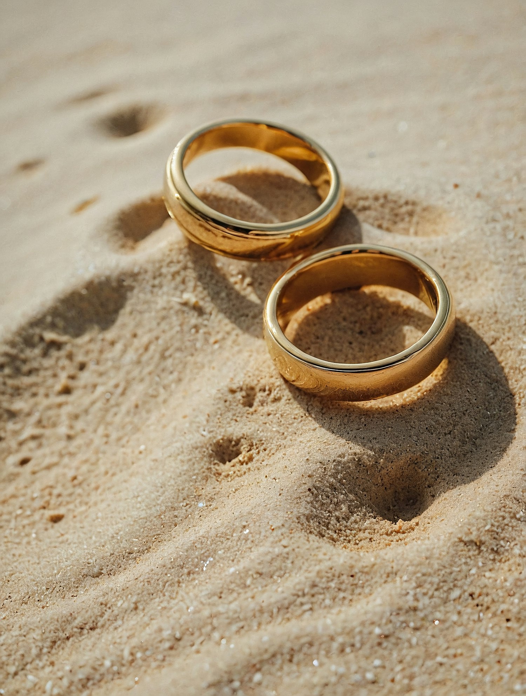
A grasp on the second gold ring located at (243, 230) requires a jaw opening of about 2.1 cm.
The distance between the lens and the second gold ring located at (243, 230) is 9.4 cm.
